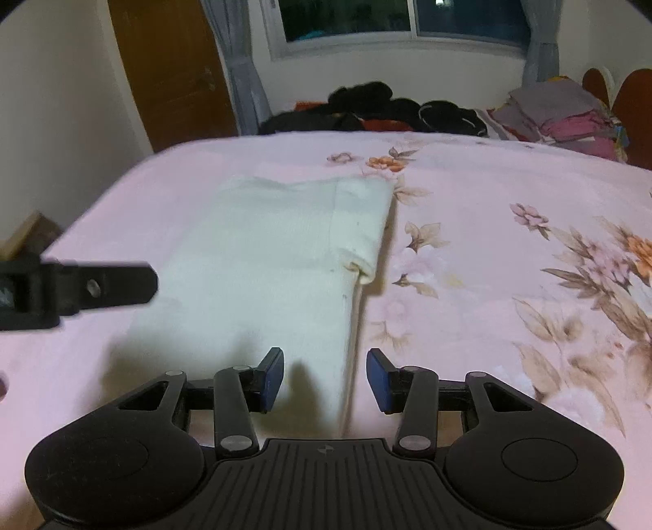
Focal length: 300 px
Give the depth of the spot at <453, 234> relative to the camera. ~0.3 m
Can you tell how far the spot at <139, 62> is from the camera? ~1.5 m
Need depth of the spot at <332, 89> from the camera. ~1.7 m
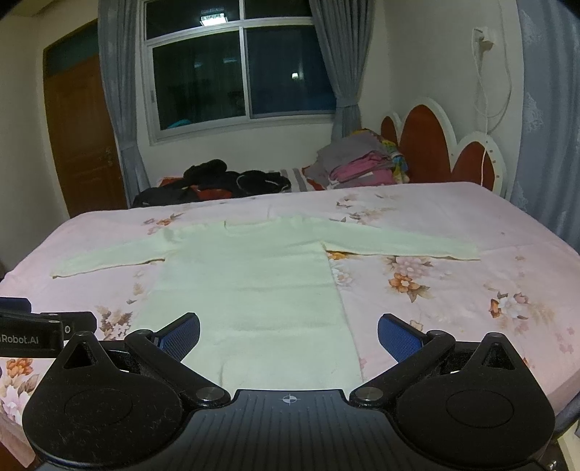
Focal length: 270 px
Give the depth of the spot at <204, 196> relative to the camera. ~1.6 m
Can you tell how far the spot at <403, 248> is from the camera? ~0.6 m
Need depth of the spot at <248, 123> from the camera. ~2.1 m
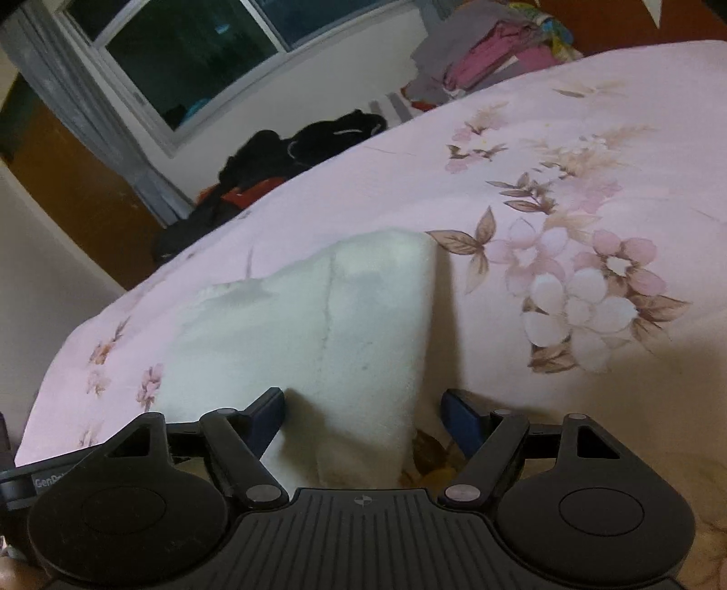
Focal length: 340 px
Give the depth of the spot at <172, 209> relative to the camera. ~1.7 m
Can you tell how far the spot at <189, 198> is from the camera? ~1.8 m
